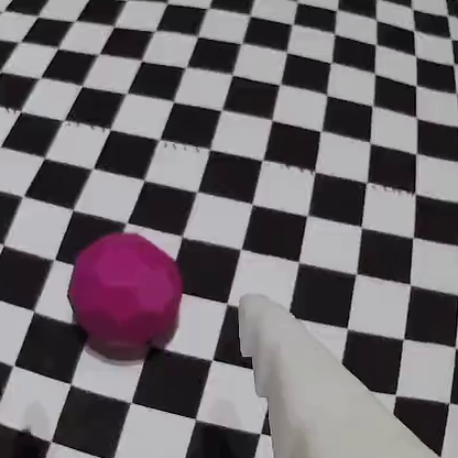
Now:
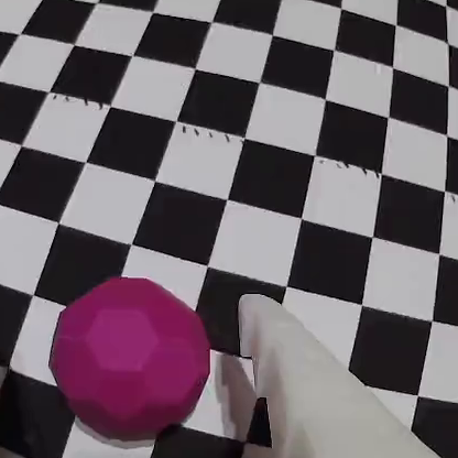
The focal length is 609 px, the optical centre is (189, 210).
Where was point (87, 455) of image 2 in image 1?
[93, 371]
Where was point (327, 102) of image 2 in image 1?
[273, 123]
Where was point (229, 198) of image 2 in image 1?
[199, 191]
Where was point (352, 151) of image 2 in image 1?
[292, 156]
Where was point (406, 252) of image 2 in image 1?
[334, 226]
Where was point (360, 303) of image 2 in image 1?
[297, 260]
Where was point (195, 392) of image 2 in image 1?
[172, 307]
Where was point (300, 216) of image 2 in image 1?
[251, 202]
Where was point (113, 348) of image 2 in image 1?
[114, 271]
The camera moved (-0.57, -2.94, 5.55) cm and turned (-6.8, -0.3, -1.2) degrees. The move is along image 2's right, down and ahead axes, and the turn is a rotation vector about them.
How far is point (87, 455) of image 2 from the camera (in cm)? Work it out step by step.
Same point in image 1: (93, 371)
Lens distortion: too large to triangulate
Depth by eye ≈ 13.0 cm
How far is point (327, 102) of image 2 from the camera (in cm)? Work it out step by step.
Same point in image 1: (273, 123)
Lens distortion: too large to triangulate
Depth by eye ≈ 17.3 cm
